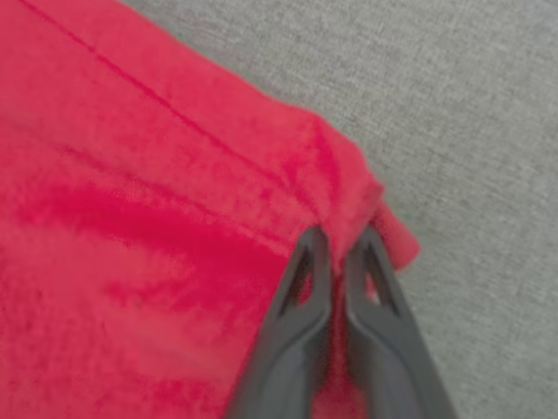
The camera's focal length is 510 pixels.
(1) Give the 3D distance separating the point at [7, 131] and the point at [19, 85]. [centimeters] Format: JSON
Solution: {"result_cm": 1.5}
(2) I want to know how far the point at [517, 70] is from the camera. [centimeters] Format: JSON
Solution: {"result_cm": 16.6}
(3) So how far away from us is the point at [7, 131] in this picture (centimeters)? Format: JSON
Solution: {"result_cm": 16.7}
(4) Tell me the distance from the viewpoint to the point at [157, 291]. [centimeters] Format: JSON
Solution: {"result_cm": 15.8}
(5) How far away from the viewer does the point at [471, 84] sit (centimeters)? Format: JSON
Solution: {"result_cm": 16.5}
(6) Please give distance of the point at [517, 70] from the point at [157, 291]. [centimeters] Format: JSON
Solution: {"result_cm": 14.0}
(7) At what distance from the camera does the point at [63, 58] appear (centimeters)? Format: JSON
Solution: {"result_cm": 16.9}
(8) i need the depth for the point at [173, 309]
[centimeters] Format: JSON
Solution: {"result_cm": 15.7}
